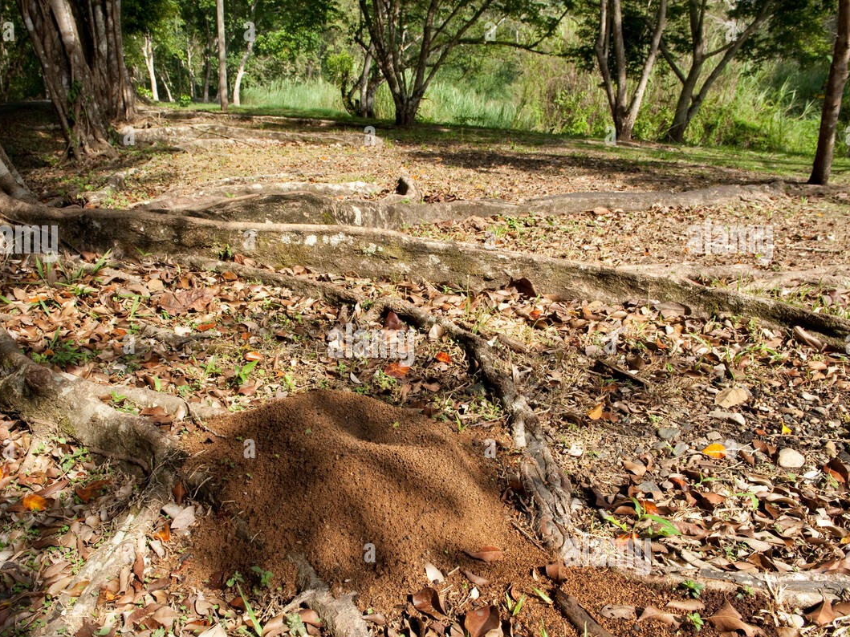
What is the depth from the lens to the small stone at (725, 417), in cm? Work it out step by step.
Edges: (709, 412), (746, 423)
Real size across the line of sight ≈ 21.0 cm
Size in the image = √((746 - 709)² + (423 - 412)²) = 39 px
Focal length ≈ 620 px
Depth = focal length × real size / size in the image = 620 × 21.0 / 39 = 333.8 cm
